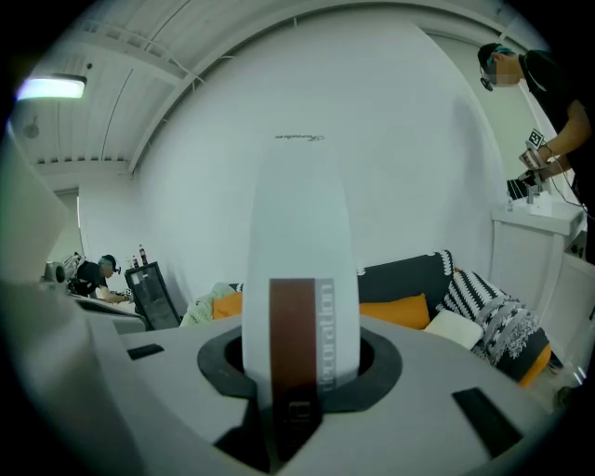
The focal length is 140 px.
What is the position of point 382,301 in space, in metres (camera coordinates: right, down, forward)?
(0.419, 0.324, 0.624)

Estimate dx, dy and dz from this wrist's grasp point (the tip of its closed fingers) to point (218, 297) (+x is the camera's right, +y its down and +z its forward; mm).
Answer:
(-576, 365, 752)

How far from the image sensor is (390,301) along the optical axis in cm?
60.9

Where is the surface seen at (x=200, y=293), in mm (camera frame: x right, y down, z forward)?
(-1066, 582, 1244)

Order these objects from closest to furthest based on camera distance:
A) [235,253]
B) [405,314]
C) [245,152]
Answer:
[405,314]
[245,152]
[235,253]

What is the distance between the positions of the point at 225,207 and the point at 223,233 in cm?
19.7

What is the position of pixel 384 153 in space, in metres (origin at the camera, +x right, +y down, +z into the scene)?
(0.431, -0.437, 0.594)

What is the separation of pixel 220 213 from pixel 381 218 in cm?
105.8

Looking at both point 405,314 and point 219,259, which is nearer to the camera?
point 405,314

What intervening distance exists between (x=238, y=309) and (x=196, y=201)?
99.0 centimetres

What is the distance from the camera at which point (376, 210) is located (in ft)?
2.178

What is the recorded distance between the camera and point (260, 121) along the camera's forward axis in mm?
737

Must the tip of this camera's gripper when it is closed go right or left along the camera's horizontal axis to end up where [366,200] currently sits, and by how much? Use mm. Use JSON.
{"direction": "right", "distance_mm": 346}

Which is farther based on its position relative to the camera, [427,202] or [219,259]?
[219,259]

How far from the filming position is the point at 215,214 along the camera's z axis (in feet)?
3.186

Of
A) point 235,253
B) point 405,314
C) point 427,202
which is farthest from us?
point 235,253

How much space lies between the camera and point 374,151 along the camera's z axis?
60.7 cm

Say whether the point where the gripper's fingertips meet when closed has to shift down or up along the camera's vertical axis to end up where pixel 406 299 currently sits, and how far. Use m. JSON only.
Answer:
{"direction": "down", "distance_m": 0.247}

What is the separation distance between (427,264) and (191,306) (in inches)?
56.66

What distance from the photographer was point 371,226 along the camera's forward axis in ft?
2.248

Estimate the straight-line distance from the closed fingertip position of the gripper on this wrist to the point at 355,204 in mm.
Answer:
690

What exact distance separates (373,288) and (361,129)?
84.3 centimetres

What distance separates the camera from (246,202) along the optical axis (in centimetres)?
86.7

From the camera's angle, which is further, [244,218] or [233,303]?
[244,218]

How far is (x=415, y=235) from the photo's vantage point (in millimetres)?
623

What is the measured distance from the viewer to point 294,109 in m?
0.666

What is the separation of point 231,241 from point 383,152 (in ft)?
3.613
